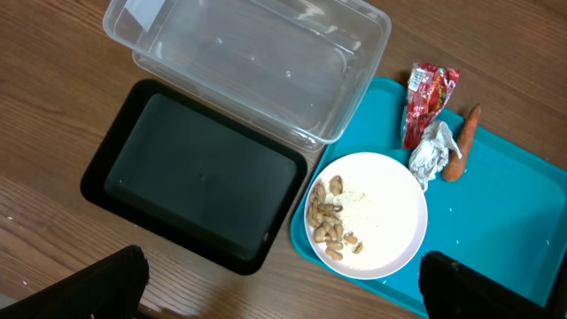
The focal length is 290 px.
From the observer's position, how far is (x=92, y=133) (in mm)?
423

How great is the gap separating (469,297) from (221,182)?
0.39 m

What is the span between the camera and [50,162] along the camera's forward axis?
0.42 metres

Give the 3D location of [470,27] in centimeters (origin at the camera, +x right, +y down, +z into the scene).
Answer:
(31.5, -22.5, 47.9)

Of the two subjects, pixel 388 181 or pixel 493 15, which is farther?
pixel 493 15

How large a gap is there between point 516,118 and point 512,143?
5.3 cm

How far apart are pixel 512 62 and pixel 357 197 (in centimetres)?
35.6

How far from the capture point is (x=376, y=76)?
461 millimetres

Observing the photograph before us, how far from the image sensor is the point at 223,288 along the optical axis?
42.4 cm

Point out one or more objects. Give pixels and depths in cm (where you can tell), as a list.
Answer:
- red wrapper [428, 97]: 42.5 cm
- silver wrapper [432, 152]: 42.1 cm
- white plate [381, 191]: 44.2 cm
- clear tub [257, 61]
- carrot [462, 141]: 43.6 cm
- black tray [196, 177]: 42.9 cm

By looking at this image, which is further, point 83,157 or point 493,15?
point 493,15

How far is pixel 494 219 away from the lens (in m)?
0.46

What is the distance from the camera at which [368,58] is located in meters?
0.39

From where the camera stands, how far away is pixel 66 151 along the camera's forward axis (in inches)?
16.50

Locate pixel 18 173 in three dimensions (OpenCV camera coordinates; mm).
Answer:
(-385, 18, 413)

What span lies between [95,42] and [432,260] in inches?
20.58

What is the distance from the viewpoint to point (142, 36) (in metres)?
0.40
